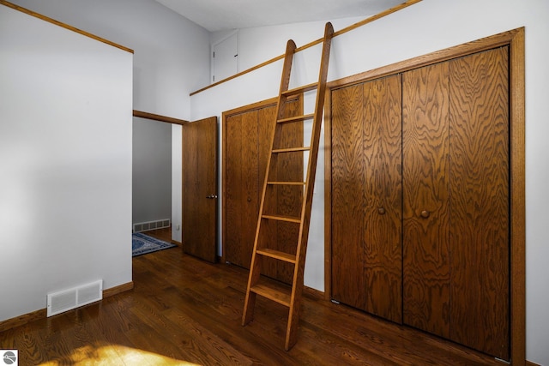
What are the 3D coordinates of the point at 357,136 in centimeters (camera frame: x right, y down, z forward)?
(70, -39, 214)

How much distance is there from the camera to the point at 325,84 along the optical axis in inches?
87.0

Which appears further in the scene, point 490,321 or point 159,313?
point 159,313

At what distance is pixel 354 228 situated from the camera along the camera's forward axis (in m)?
2.15

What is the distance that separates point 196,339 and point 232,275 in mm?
1168

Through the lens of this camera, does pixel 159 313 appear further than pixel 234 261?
No

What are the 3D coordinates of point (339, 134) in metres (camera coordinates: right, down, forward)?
(0.57, -0.43, 2.25)

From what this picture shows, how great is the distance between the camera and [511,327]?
1519 mm

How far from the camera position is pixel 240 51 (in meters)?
3.73

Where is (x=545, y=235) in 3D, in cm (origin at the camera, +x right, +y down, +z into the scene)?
(151, 29, 141)

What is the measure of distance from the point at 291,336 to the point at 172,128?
141 inches

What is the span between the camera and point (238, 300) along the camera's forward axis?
2.36 metres

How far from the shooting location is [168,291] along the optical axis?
2561 mm

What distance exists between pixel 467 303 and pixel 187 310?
2107 millimetres

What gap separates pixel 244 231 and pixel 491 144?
95.3 inches

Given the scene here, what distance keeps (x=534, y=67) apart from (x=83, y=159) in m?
3.33

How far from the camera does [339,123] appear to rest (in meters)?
2.25

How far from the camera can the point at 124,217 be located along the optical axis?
2590 mm

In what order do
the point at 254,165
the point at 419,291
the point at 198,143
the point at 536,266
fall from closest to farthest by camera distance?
1. the point at 536,266
2. the point at 419,291
3. the point at 254,165
4. the point at 198,143

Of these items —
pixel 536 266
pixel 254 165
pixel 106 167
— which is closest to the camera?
pixel 536 266

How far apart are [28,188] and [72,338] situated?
1.20 m

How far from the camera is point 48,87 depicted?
6.88 feet

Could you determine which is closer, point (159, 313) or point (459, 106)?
point (459, 106)
